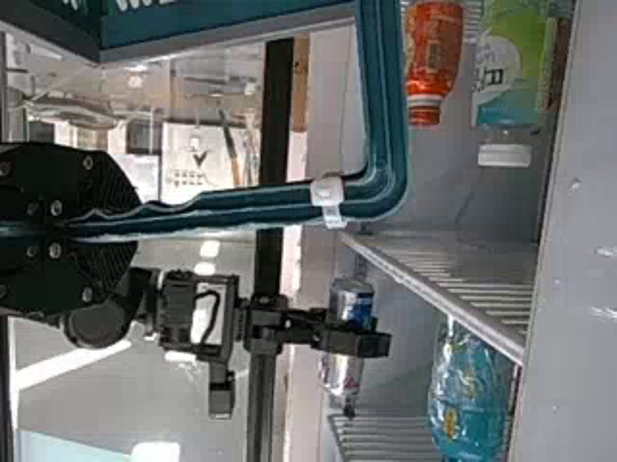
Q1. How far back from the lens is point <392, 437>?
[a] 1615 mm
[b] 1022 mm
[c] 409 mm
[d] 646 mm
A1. d

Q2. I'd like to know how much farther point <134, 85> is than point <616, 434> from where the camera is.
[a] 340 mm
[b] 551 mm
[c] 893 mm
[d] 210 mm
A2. b

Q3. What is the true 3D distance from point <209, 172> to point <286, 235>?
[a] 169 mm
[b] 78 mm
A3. a

